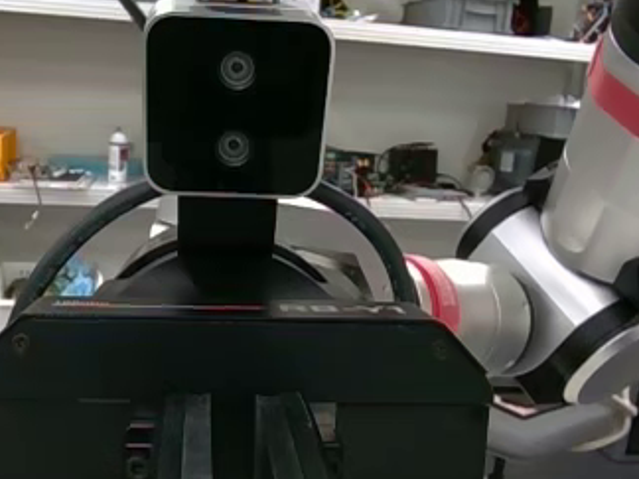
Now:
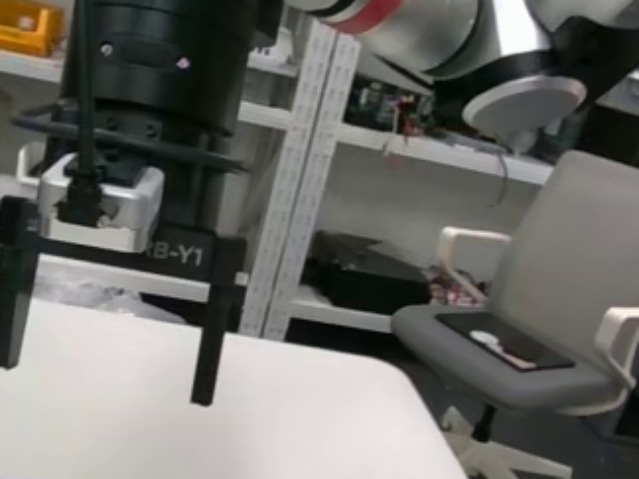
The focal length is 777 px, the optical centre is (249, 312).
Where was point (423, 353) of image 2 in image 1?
hidden
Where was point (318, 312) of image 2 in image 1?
hidden
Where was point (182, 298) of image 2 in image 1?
hidden
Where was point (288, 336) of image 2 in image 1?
hidden
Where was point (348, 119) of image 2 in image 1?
hidden
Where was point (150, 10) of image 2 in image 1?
moved
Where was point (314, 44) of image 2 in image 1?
hidden
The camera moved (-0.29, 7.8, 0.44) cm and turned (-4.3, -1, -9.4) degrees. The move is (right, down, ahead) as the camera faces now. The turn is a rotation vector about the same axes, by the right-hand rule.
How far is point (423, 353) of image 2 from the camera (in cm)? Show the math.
Same point in image 1: hidden, so can't triangulate
Depth by eye ≈ 200.2 cm
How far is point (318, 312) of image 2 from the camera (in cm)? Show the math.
Same point in image 1: hidden, so can't triangulate
Depth by eye ≈ 270.7 cm
